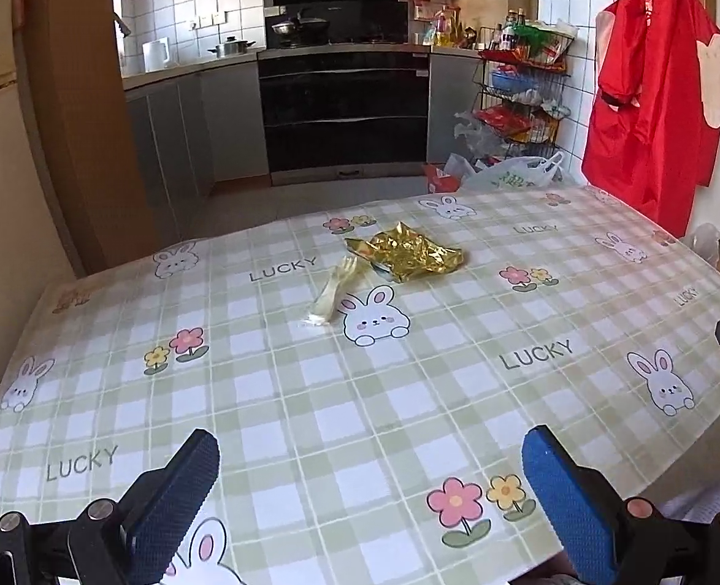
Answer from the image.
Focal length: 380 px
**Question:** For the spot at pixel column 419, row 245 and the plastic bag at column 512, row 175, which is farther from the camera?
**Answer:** Between the spot at pixel column 419, row 245 and the plastic bag at column 512, row 175, the one lying at greater depth is the plastic bag at column 512, row 175.

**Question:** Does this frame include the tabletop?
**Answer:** yes

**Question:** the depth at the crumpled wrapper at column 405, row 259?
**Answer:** The crumpled wrapper at column 405, row 259 sits 0.48m from the camera.

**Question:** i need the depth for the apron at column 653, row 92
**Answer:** Measured from the camera, the apron at column 653, row 92 is 0.61m away.

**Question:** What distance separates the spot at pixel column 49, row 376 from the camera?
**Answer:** Along the camera's viewing axis, the spot at pixel column 49, row 376 is 0.34m out.

